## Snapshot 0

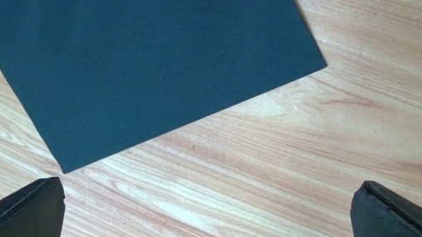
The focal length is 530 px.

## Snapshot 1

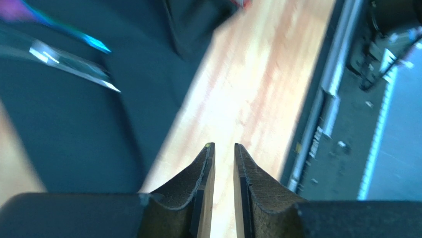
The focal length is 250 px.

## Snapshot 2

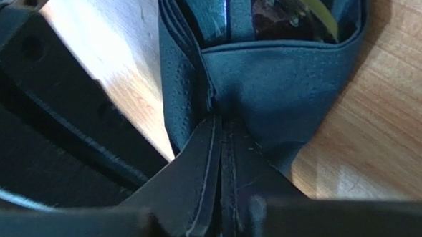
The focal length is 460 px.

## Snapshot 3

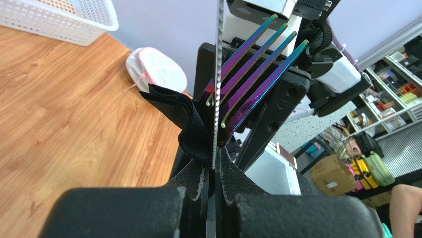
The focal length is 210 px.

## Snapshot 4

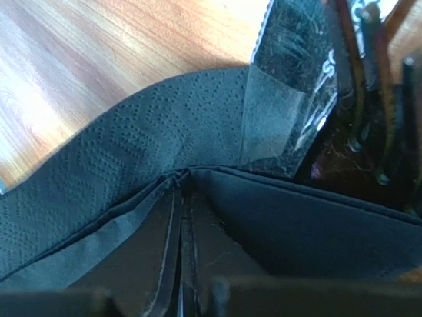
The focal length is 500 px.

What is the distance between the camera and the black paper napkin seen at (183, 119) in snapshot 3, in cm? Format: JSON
{"value_cm": 11.5}
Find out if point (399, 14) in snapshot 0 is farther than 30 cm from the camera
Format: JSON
{"value": false}
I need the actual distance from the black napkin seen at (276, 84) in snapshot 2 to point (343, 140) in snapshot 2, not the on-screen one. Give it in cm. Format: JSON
{"value_cm": 2.1}
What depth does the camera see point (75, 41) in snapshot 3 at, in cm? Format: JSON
{"value_cm": 53.0}
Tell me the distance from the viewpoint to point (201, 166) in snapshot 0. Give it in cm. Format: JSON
{"value_cm": 30.9}
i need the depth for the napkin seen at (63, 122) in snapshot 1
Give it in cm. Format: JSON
{"value_cm": 20.5}
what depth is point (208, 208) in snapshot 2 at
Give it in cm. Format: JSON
{"value_cm": 7.9}
